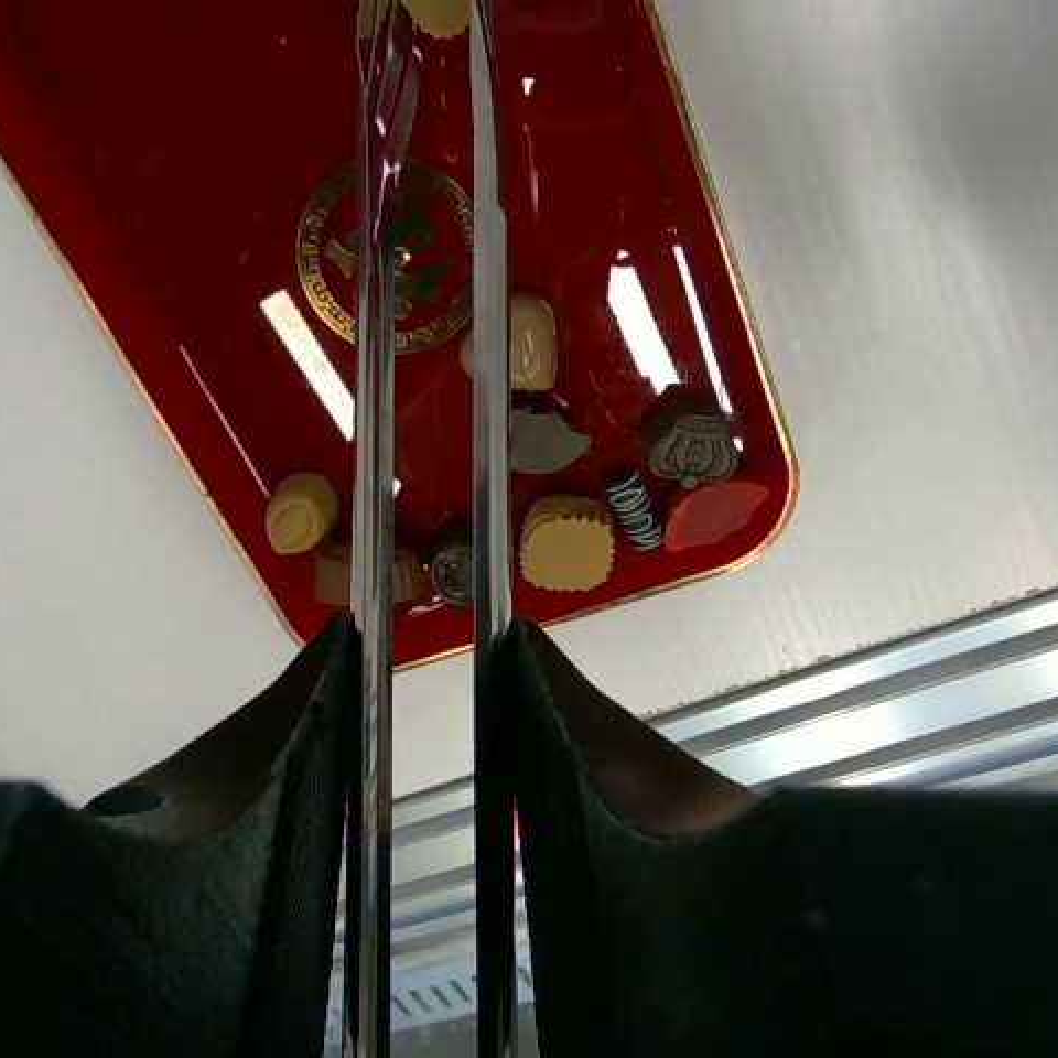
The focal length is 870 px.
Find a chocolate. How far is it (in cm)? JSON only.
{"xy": [691, 446], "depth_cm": 24.3}
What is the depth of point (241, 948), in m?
0.06
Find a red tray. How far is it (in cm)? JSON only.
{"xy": [175, 133], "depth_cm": 23.6}
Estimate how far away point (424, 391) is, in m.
0.26
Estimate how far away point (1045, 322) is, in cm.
23.2
